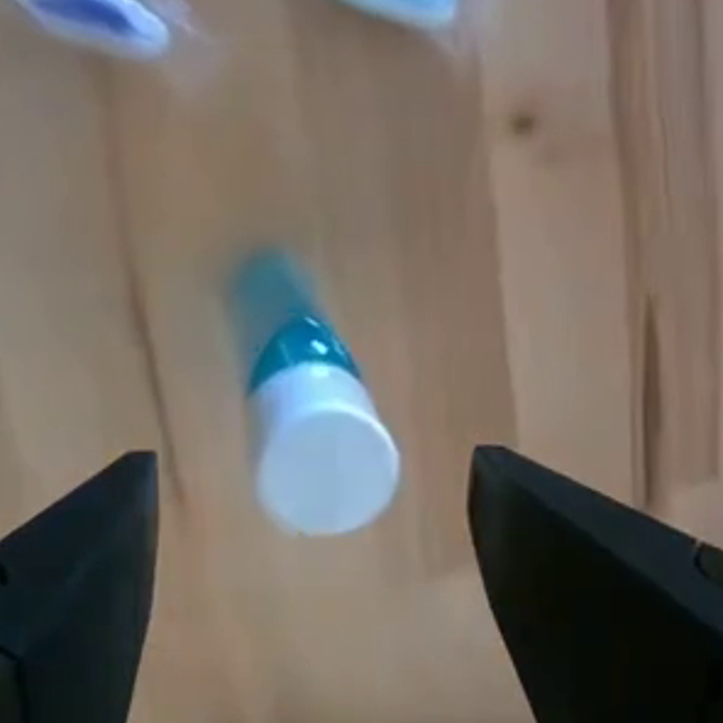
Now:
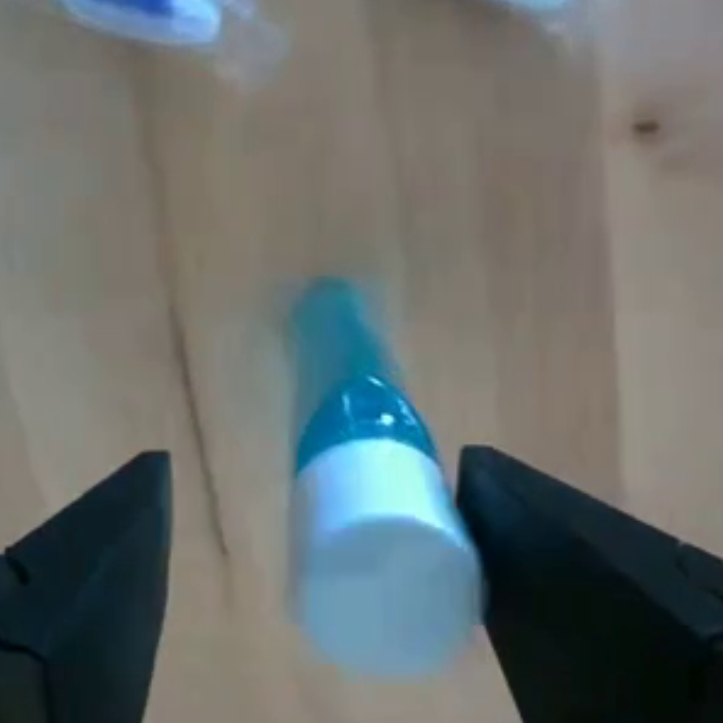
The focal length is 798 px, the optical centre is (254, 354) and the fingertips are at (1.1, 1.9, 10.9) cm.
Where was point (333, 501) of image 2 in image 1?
[283, 407]
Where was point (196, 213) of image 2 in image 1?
[151, 200]
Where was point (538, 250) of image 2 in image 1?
[437, 228]
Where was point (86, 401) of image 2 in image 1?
[58, 362]
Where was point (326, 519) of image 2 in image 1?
[277, 419]
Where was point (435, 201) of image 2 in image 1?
[350, 187]
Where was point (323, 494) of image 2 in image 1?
[274, 404]
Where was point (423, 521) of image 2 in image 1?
[357, 416]
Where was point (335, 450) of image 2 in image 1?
[282, 372]
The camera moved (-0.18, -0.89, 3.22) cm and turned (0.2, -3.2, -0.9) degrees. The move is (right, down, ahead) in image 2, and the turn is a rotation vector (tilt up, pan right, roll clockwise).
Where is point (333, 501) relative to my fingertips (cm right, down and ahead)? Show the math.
In image 1: (283, 407)
Lens distortion: small
Without the rotation = (283, 407) rotated by (-0.2, 3.2, 0.9) degrees = (327, 411)
Shift in y = 411 - 501 = -90 px
Pixels from centre = 411 - 354 = 57 px
Depth = (focal length × move down - pixels from centre × move ahead) / shift = (798 × (-0.89) - 57 × 3.22) / (-90) = (-710.22 - 183.54) / (-90) = -893.76 / (-90) = 9.9 cm
Right of the camera = (x - centre x) × depth / focal length = (333 - 254) × 9.9 / 798 = 1.0 cm
Down from the camera = (y - centre y) × depth / focal length = (501 - 354) × 9.9 / 798 = 1.8 cm
Offset = (right, down, depth) - fingertips = (1.0, 1.8, 9.9) - (1.1, 1.9, 10.9) = (-0.1, -0.1, -1.0) cm
Would the fingertips close on that exact spot? yes
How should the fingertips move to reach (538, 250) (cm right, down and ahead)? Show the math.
In image 1: (437, 228)
Lens distortion: small
Without the rotation = (437, 228) rotated by (-0.2, 3.2, 0.9) degrees = (486, 232)
Shift in x = 486 - 538 = -52 px
Pixels from centre = 486 - 254 = 232 px
Depth = (focal length × move right - pixels from centre × move ahead) / shift = (798 × (-0.18) - 232 × 3.22) / (-52) = (-143.64 - 747.04) / (-52) = -890.68 / (-52) = 17.1 cm
Right of the camera = (x - centre x) × depth / focal length = (538 - 254) × 17.1 / 798 = 6.1 cm
Down from the camera = (y - centre y) × depth / focal length = (250 - 354) × 17.1 / 798 = -2.2 cm
Offset = (right, down, depth) - fingertips = (6.1, -2.2, 17.1) - (1.1, 1.9, 10.9) = (5.0, -4.1, 6.2) cm
Would the fingertips close on that exact spot? no
